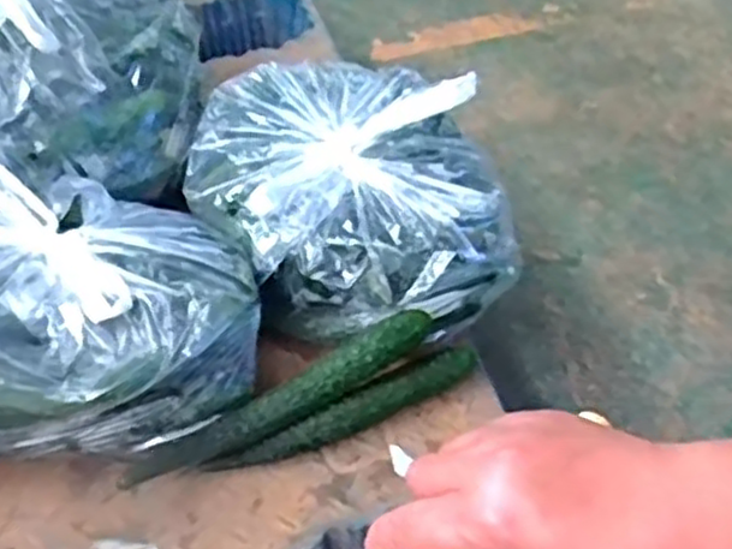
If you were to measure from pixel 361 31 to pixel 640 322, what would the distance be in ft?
2.334

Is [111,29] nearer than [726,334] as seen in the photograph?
Yes

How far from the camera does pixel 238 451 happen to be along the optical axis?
72.4 cm

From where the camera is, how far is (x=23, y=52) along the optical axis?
0.781 metres

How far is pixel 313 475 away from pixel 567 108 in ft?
2.518

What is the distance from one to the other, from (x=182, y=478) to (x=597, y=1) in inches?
44.67

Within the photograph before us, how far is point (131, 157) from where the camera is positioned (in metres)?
0.834

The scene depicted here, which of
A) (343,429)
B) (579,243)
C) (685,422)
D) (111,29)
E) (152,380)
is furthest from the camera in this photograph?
(579,243)

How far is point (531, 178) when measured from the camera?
1.183 meters

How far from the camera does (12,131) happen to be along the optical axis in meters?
0.760

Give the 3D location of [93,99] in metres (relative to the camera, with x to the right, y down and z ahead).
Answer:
(-0.257, -0.165, 0.785)

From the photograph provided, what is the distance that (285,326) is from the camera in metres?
0.821

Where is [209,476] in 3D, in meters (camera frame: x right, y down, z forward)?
(-0.140, 0.180, 0.748)

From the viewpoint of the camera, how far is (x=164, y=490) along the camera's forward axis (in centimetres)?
73.6

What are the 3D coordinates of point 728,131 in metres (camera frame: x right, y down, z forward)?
(0.544, -0.215, 1.274)

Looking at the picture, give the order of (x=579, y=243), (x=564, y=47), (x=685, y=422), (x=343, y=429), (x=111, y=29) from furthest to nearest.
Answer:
(x=564, y=47), (x=579, y=243), (x=685, y=422), (x=111, y=29), (x=343, y=429)

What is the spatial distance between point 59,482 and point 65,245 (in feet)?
0.694

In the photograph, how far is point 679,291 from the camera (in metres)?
1.070

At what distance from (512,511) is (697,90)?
1.180 meters

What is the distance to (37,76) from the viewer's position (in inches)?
30.76

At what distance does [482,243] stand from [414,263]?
0.068m

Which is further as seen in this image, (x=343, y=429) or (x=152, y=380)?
(x=343, y=429)
